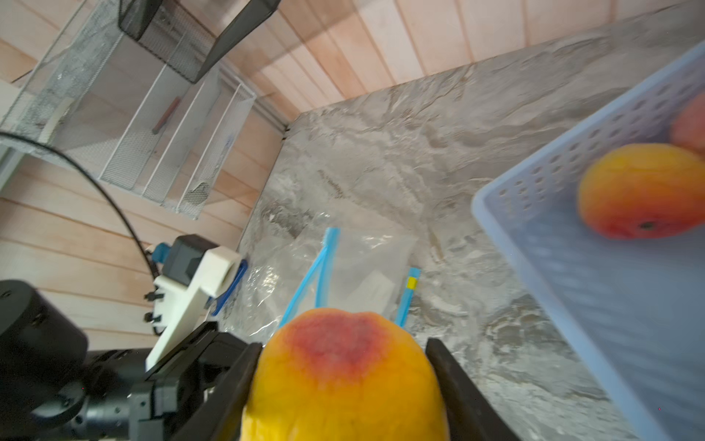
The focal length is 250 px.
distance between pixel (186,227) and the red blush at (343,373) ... 73.4 centimetres
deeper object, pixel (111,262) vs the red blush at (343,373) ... pixel (111,262)
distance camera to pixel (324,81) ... 56.5 centimetres
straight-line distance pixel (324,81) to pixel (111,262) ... 63.8 centimetres
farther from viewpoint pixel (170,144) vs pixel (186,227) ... pixel (186,227)
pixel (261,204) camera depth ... 68.2 centimetres
